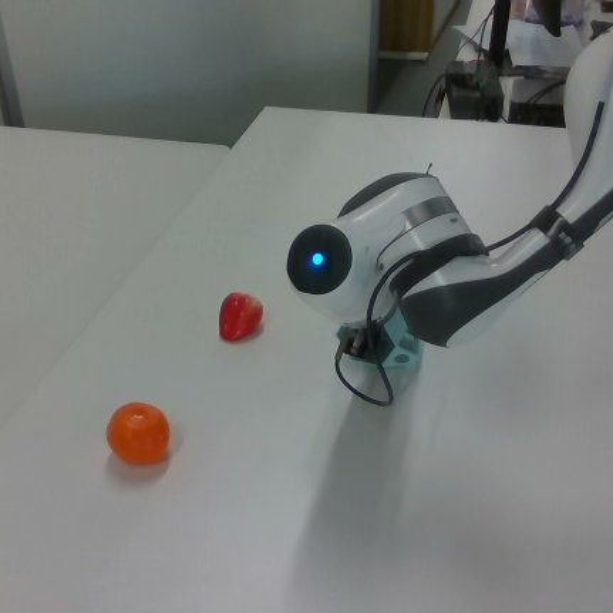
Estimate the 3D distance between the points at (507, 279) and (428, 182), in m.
0.124
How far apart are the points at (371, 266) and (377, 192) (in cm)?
7.3
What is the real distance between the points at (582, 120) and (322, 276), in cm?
26.8
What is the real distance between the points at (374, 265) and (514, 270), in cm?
13.2
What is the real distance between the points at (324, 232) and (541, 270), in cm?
20.2
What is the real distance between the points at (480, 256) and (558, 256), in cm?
6.9
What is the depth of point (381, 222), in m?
0.829
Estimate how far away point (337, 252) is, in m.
0.818
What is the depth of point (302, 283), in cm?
83.8
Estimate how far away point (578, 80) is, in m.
0.776
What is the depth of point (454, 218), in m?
0.834
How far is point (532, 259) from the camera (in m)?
0.793
